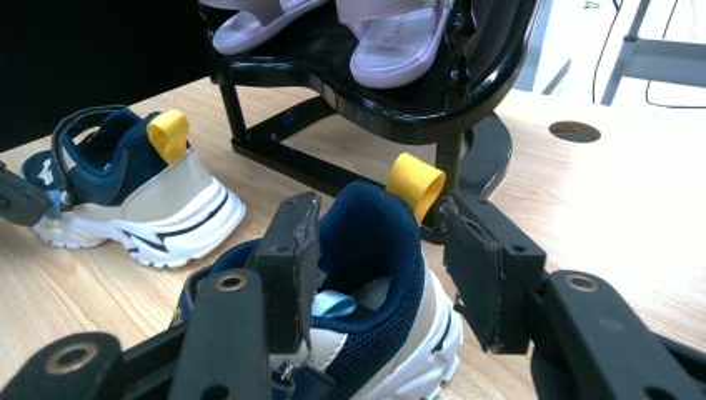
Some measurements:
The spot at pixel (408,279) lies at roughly six inches from the camera.
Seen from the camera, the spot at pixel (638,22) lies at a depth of fifty-one inches.
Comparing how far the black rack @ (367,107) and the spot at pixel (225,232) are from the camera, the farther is the spot at pixel (225,232).
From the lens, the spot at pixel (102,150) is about eleven inches away.
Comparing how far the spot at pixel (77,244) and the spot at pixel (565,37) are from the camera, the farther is the spot at pixel (565,37).
